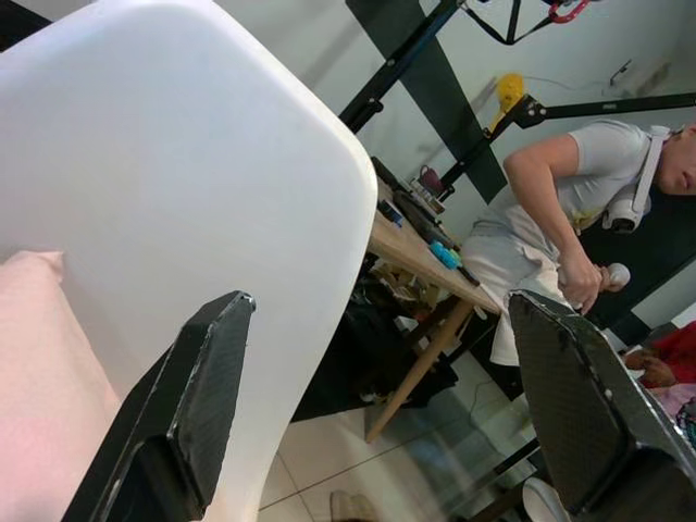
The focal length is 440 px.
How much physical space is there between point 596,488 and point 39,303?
0.376 m

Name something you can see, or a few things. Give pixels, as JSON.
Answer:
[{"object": "person", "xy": [566, 219]}]

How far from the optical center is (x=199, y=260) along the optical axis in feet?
1.261

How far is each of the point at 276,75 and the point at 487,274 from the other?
3.128ft

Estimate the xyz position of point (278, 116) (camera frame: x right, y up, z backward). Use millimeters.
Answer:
(-67, 127, -396)

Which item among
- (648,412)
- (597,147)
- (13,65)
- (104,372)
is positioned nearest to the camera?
(648,412)

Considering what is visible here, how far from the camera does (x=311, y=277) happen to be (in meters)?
0.427

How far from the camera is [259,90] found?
38.2 cm

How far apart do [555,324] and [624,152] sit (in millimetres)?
1309

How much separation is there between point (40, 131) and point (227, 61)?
0.145 metres

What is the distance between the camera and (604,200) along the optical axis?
127.9cm

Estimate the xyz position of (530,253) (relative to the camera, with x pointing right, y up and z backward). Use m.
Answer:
(0.474, 0.016, -1.197)

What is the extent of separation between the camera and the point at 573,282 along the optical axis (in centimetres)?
110.4

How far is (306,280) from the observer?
1.395 feet

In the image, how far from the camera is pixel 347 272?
438mm

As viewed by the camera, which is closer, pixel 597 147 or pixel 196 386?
pixel 196 386

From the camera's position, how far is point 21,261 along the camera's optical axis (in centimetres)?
32.4

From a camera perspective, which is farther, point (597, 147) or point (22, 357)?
point (597, 147)
